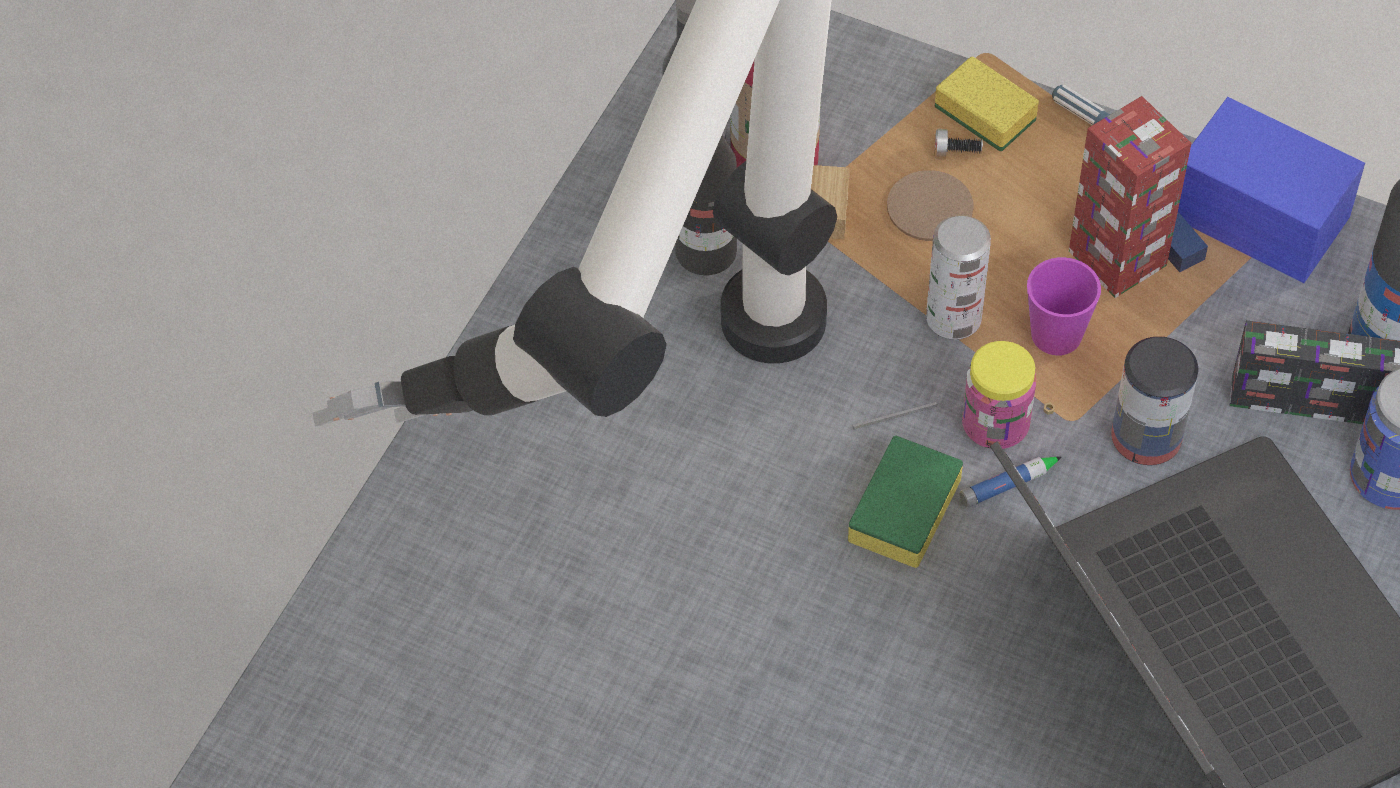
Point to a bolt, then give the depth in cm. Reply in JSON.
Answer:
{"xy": [953, 144], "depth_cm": 285.1}

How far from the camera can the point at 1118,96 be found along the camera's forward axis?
3702 millimetres

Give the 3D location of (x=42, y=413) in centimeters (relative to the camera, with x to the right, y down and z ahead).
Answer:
(-79.0, 2.3, 345.2)

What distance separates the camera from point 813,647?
8.405 ft

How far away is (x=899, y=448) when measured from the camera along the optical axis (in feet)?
8.663

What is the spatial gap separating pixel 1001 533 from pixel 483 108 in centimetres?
131.2

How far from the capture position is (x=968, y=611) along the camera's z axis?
2580 mm

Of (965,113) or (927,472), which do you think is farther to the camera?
(965,113)

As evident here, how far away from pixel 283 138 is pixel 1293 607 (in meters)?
1.628

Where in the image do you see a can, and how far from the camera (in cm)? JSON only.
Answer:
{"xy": [1154, 400], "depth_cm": 257.1}

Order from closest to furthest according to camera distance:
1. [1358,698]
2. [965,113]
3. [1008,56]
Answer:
1. [1358,698]
2. [965,113]
3. [1008,56]

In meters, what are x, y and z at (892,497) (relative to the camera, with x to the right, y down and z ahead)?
(0.175, 0.094, 2.611)

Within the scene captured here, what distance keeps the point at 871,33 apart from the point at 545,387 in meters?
0.948

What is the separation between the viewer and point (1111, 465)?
2.664m

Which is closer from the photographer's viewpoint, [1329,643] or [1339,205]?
[1329,643]

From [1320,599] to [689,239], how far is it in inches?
26.75

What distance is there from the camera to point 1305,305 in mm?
2762

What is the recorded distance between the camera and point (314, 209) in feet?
11.871

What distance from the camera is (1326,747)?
248.6 centimetres
